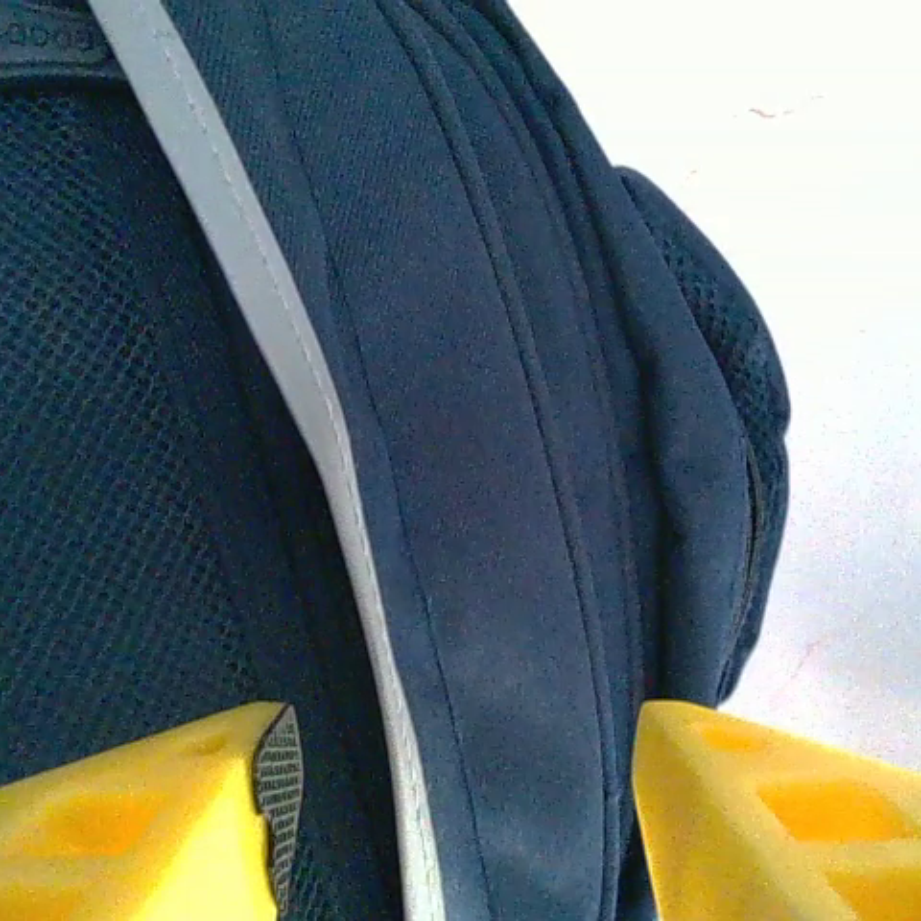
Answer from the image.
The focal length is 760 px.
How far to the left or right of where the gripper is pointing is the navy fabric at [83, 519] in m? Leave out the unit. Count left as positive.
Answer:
0.050
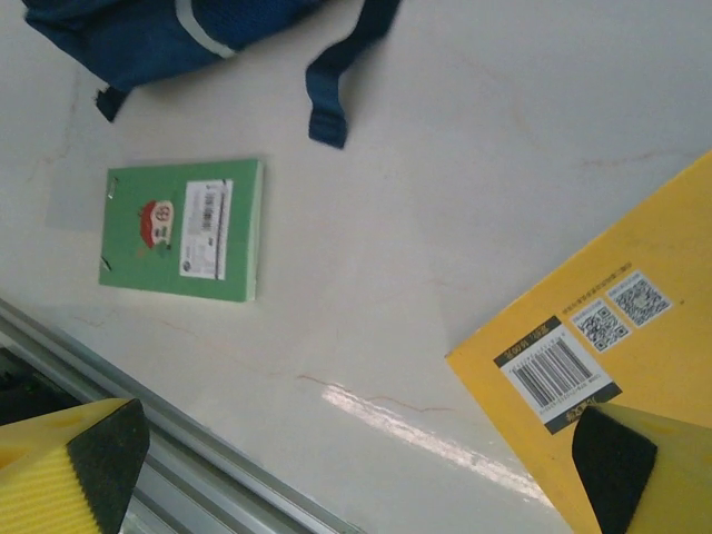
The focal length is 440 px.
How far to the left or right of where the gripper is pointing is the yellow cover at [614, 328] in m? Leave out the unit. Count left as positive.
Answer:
-0.103
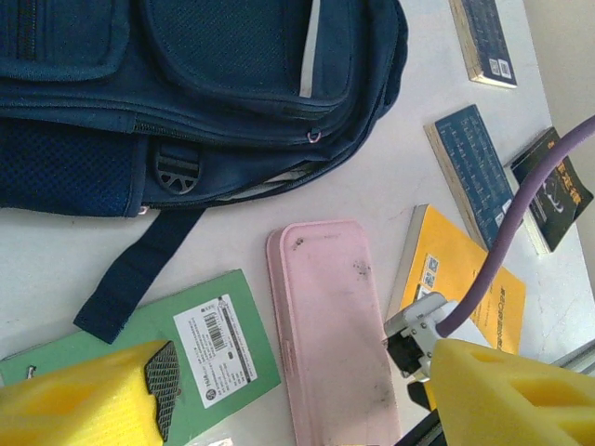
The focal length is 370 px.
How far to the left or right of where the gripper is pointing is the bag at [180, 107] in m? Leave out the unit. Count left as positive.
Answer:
0.073
